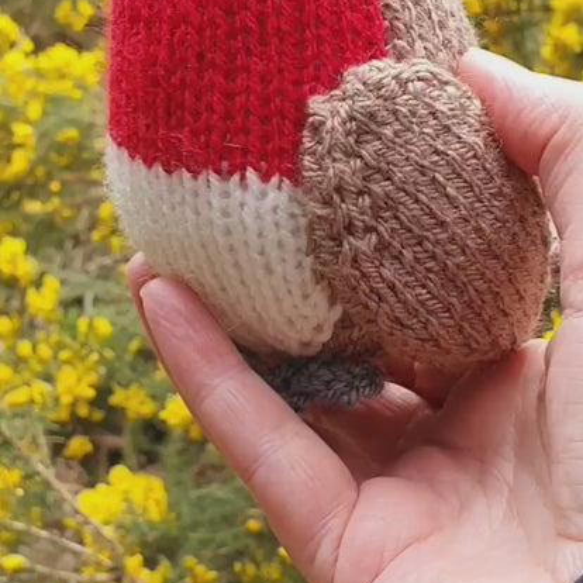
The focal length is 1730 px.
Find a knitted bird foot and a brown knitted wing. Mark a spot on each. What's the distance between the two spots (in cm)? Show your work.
Knitted bird foot: at (321, 379), depth: about 37.4 cm
Brown knitted wing: at (420, 220), depth: about 35.3 cm
Difference across the image: about 3.9 cm
Depth difference = 37.4 - 35.3 = 2.1 cm
Distance = sqrt(difference across the image^2 + depth difference^2) = sqrt(3.9^2 + 2.1^2) = 4.4 cm
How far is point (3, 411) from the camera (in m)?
0.508
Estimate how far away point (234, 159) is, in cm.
35.1
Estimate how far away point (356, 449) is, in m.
0.421
